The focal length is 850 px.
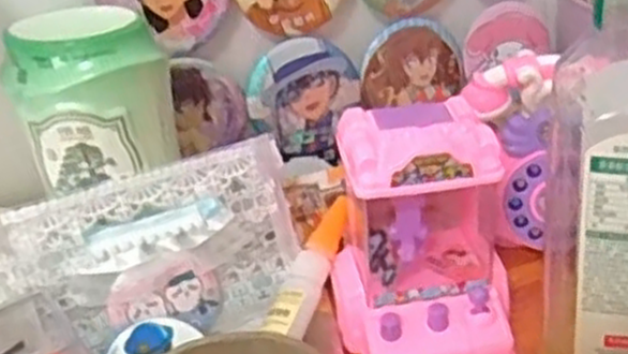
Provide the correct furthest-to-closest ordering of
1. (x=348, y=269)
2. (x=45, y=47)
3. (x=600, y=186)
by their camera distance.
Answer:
(x=348, y=269), (x=45, y=47), (x=600, y=186)

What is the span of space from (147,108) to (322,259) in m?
0.126

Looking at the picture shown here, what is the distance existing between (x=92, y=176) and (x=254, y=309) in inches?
4.64

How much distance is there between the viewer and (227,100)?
0.539 metres

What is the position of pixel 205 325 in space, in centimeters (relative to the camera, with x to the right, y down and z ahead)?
(-5.9, 8.2, 47.8)

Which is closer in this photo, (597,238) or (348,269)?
(597,238)

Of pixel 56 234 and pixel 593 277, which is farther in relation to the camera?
pixel 56 234

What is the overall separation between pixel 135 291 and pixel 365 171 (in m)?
0.138

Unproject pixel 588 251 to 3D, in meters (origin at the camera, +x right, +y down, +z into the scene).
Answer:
(0.119, 0.032, 0.358)

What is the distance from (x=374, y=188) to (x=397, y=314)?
7.7 centimetres

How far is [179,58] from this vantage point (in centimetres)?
52.5

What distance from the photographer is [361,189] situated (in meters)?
0.421

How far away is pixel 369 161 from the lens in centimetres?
41.6

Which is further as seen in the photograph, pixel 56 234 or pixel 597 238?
pixel 56 234

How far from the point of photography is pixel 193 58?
527 millimetres

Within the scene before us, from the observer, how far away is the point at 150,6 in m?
0.507

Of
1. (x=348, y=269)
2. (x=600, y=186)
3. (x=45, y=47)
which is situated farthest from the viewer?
(x=348, y=269)

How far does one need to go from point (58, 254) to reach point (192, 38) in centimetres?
15.3

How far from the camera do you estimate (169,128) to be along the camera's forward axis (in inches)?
18.09

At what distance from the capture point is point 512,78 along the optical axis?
0.493 meters

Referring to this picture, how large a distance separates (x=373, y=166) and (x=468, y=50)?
0.623 ft

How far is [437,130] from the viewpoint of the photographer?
1.370 feet

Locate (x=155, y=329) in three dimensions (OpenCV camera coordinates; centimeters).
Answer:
(-8.3, 8.1, 46.2)
